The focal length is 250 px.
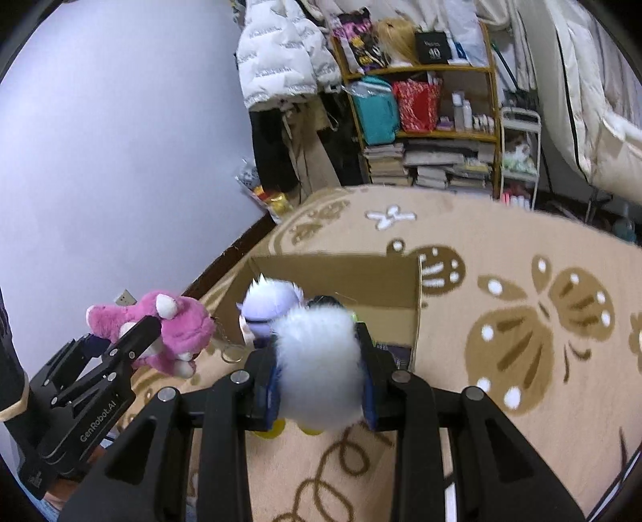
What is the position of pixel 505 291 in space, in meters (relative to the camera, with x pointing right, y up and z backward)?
(0.291, -0.039, -0.308)

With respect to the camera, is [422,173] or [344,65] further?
[422,173]

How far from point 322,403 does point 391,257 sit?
231 mm

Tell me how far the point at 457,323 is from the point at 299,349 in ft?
0.98

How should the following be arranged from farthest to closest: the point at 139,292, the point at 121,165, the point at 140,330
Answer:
1. the point at 139,292
2. the point at 121,165
3. the point at 140,330

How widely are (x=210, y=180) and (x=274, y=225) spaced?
1.718 ft

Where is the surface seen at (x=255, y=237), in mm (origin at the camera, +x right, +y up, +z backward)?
(-388, 174, -1461)

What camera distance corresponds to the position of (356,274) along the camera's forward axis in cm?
32.4

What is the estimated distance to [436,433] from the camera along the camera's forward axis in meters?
0.05

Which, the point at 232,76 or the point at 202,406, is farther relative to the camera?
the point at 232,76

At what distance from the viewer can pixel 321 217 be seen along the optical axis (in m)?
0.62

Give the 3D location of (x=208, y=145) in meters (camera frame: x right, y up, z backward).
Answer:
(-0.570, 0.617, -1.062)

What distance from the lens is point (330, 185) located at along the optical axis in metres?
1.26

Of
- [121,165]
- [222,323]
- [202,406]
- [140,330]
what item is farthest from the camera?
[121,165]

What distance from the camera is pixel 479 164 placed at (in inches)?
36.67

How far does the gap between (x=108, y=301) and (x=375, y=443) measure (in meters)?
1.19

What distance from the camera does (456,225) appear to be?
1.453 feet

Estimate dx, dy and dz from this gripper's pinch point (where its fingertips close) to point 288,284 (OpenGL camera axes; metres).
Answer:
(-0.040, 0.014, -0.180)

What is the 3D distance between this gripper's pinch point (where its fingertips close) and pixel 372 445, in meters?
0.20

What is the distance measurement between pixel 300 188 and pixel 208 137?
1.867 ft

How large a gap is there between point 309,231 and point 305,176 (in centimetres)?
75.8

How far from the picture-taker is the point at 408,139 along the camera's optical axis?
1028 millimetres

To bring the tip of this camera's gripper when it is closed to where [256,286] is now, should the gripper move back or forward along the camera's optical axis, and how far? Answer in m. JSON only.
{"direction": "forward", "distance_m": 0.164}

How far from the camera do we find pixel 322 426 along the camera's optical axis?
0.08m

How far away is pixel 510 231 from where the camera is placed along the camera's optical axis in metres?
0.39

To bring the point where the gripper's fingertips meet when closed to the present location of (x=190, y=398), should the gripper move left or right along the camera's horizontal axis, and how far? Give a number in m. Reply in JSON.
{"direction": "left", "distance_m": 0.045}
